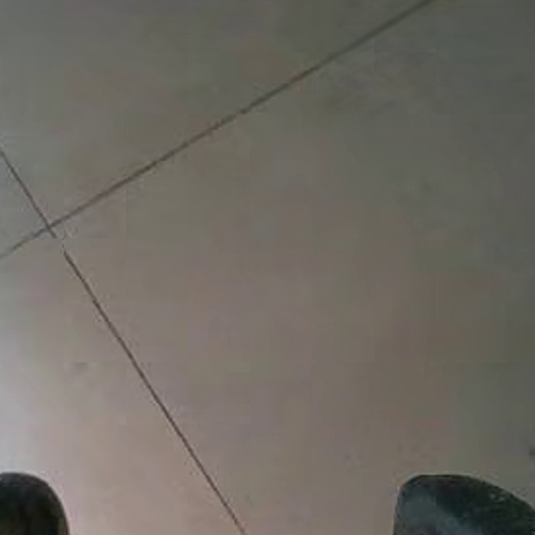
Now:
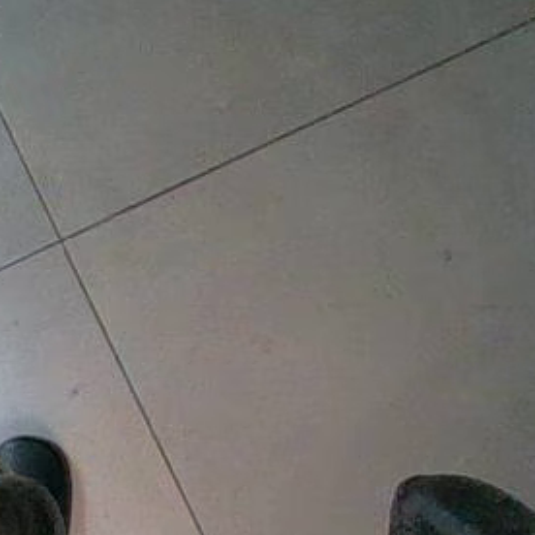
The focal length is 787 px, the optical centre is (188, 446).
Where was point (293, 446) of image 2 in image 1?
[295, 397]
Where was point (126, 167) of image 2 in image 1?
[103, 151]
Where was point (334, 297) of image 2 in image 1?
[315, 250]
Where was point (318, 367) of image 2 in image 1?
[309, 318]
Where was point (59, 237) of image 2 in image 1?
[46, 224]
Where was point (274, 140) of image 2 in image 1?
[239, 111]
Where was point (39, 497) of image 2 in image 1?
on the gripper
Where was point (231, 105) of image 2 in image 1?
[195, 84]
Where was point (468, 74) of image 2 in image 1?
[411, 33]
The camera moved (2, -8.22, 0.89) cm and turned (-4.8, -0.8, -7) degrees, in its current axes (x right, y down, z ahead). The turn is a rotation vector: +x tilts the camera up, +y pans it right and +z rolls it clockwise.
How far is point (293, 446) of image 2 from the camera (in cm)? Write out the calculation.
Match in image 1: (295, 397)
Lens distortion: small
With the camera's turn undone = (295, 397) rotated by (4.8, 0.8, 7) degrees = (316, 345)
Disparity in y = 345 - 446 = -101 px
Pixels from centre = 345 - 446 = -101 px
Depth = (focal length * move down - pixels from centre * move ahead) / disparity = (787 * (-8.22) - (-101) * 0.89) / (-101) = (-6469.14 - (-89.89)) / (-101) = -6379.25 / (-101) = 63.2 cm
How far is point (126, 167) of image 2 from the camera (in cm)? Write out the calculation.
Match in image 1: (103, 151)
Lens distortion: small
With the camera's turn undone = (103, 151) rotated by (4.8, 0.8, 7) degrees = (153, 66)
Disparity in y = 66 - 167 = -101 px
Pixels from centre = 66 - 446 = -380 px
Depth = (focal length * move down - pixels from centre * move ahead) / disparity = (787 * (-8.22) - (-380) * 0.89) / (-101) = (-6469.14 - (-338.2)) / (-101) = -6130.94 / (-101) = 60.7 cm
